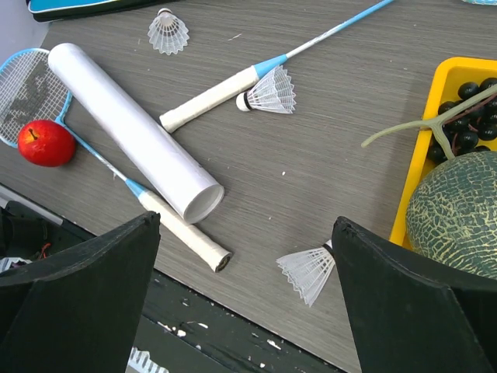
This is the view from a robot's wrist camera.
Say which is more distant from the camera: the shuttlecock at (x=168, y=31) or the white tube at (x=178, y=178). Format: JSON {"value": "shuttlecock"}
The white tube at (x=178, y=178) — how wide is it in reality, in centimetres? Round it. Format: JSON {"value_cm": 6}
What depth does the camera see the racket handle at (x=242, y=81) at, in centimetres? Round it. Format: JSON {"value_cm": 43}
